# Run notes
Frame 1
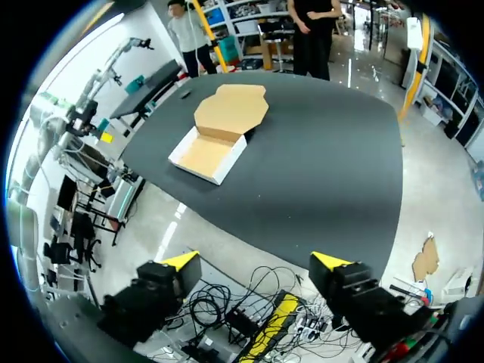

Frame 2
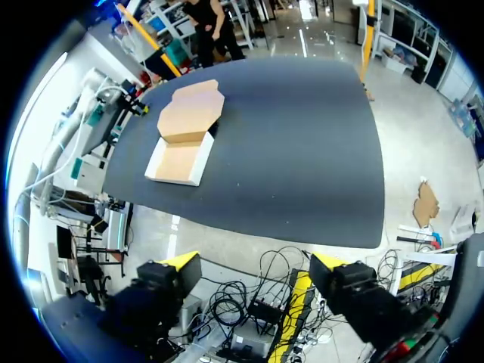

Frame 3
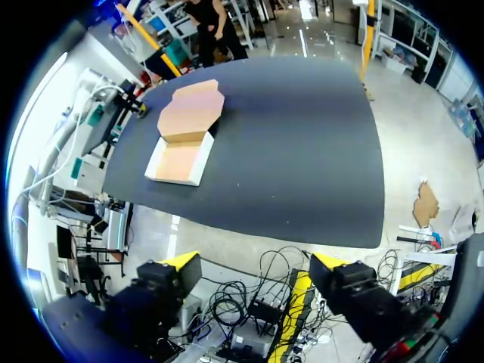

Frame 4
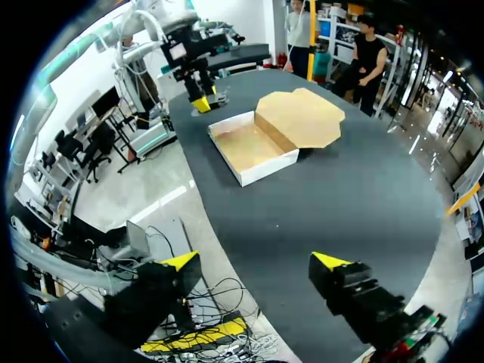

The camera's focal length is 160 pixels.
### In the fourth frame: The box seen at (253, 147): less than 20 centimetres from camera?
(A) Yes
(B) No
B

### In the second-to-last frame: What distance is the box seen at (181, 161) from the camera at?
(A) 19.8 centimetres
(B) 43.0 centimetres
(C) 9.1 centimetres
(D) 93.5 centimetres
B

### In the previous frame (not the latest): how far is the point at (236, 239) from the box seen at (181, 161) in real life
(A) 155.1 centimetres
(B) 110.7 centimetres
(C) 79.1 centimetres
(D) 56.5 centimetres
C

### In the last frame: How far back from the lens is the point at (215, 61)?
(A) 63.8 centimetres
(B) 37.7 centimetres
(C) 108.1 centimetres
C

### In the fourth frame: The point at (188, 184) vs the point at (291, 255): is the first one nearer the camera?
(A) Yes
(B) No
B

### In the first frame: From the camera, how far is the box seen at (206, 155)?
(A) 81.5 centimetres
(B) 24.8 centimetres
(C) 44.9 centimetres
C

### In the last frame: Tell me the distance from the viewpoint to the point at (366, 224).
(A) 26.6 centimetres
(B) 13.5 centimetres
A

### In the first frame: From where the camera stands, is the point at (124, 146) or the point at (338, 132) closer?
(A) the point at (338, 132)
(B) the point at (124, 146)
A

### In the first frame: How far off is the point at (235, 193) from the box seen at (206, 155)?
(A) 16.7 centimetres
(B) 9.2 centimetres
A

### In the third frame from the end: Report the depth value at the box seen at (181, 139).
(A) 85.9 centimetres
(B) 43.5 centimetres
B

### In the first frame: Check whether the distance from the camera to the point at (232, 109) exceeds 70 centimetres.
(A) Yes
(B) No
B

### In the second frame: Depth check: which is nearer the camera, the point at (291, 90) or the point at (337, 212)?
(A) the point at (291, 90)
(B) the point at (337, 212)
B

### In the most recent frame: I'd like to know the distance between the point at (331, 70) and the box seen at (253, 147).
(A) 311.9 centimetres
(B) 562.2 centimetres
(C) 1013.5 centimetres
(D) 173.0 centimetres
A

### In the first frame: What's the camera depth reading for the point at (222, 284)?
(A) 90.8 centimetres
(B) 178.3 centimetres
A

